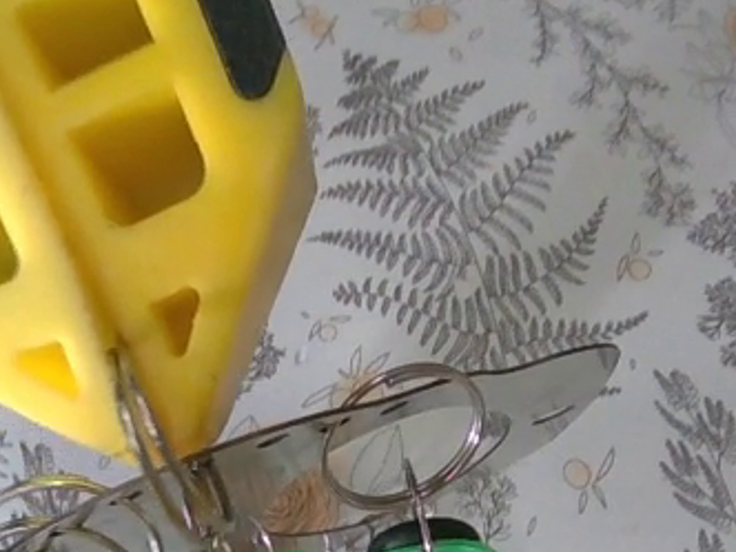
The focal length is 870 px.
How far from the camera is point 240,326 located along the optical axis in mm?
83

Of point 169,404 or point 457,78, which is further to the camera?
point 457,78

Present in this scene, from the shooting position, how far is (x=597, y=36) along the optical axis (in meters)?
0.343

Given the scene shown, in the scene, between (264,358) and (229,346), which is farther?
(264,358)

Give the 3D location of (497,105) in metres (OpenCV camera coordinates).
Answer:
(0.047, -0.063, 0.328)

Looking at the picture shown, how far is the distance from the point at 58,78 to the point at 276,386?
208 mm

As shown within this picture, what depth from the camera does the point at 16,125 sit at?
0.075m

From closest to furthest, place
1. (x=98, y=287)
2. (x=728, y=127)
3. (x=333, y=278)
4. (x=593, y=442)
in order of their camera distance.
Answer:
(x=98, y=287) → (x=593, y=442) → (x=333, y=278) → (x=728, y=127)

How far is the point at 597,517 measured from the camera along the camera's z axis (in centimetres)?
26.5

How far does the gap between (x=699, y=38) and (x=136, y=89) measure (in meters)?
0.312

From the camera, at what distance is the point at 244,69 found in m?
0.077

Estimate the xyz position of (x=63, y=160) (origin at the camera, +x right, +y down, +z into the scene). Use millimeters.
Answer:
(-28, -11, 76)

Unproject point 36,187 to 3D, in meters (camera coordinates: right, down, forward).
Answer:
(-0.030, -0.008, 0.075)

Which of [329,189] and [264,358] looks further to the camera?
[329,189]

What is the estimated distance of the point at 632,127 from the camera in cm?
32.5

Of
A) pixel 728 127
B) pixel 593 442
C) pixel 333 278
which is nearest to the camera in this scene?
pixel 593 442

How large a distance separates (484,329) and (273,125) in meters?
0.218

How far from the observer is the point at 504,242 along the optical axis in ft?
0.997

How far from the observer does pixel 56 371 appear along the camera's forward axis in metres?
0.080

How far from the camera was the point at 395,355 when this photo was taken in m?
0.285

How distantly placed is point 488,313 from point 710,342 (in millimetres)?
69

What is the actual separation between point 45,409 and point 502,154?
25.8 centimetres

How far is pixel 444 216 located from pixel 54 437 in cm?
15.1
